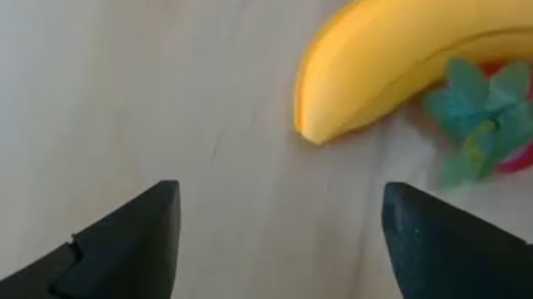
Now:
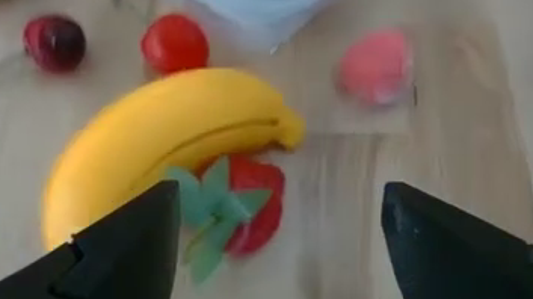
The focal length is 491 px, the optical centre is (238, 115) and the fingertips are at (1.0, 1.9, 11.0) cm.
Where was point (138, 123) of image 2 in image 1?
[429, 3]
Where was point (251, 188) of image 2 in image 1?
out of view
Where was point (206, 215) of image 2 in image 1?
[482, 118]
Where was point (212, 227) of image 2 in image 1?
[487, 134]
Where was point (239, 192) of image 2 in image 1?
out of view
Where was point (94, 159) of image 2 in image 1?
[366, 37]
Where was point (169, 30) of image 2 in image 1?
out of view
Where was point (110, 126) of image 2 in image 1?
[394, 1]
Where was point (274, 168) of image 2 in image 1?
out of view
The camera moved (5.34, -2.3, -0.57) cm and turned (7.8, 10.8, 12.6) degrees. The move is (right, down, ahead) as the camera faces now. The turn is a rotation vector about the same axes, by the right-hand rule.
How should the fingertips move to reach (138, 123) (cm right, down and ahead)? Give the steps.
In image 1: (429, 3)
Lens distortion: small
Corrected for the turn = (429, 3) rotated by (-7.8, -10.8, -12.6) degrees = (306, 49)
Parallax in x = 306 - 138 = 168 px
Pixels from centre = 306 - 238 = 68 px
Depth = (focal length · move right - pixels from centre · move ahead) / parallax = (491 · 5.34 - 68 · (-0.57)) / 168 = (2621.94 - (-38.76)) / 168 = 2660.7 / 168 = 15.8 cm
Right of the camera = (x - centre x) · depth / focal length = (138 - 238) · 15.8 / 491 = -3.2 cm
Down from the camera = (y - centre y) · depth / focal length = (123 - 115) · 15.8 / 491 = 0.3 cm
Offset = (right, down, depth) - fingertips = (-3.2, 0.3, 15.8) - (1.0, 1.9, 11.0) = (-4.2, -1.6, 4.8) cm
Would the fingertips close on that exact spot? no
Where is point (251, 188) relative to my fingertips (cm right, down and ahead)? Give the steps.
In image 1: out of view, so can't triangulate
Estimated depth ≈ 15.2 cm
Right of the camera = (x - centre x) · depth / focal length = (251 - 238) · 15.2 / 491 = 0.4 cm
Down from the camera = (y - centre y) · depth / focal length = (188 - 115) · 15.2 / 491 = 2.3 cm
Offset = (right, down, depth) - fingertips = (0.4, 2.3, 15.2) - (1.0, 1.9, 11.0) = (-0.6, 0.4, 4.2) cm
Would the fingertips close on that exact spot? no
